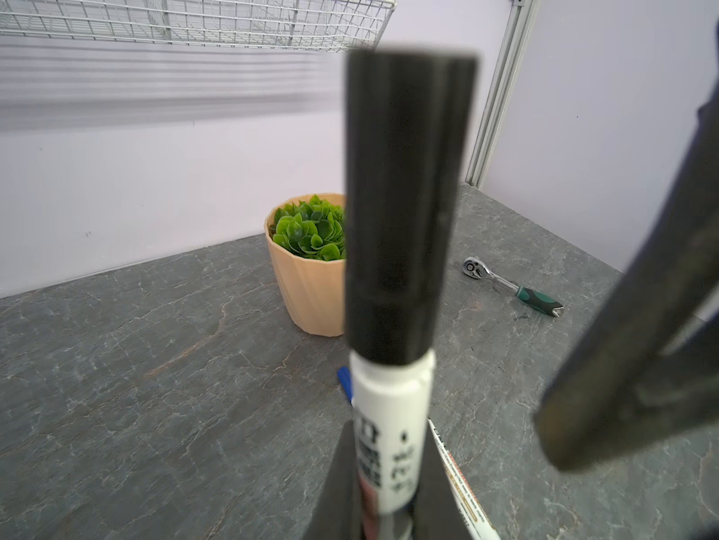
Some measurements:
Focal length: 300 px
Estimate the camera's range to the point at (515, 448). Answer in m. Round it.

about 0.29 m

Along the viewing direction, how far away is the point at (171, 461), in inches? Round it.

about 11 in

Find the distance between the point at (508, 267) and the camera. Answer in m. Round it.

about 0.50 m

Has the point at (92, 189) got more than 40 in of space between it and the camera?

nope

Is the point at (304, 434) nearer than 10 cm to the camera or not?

nope

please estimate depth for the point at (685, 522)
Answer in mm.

about 247 mm

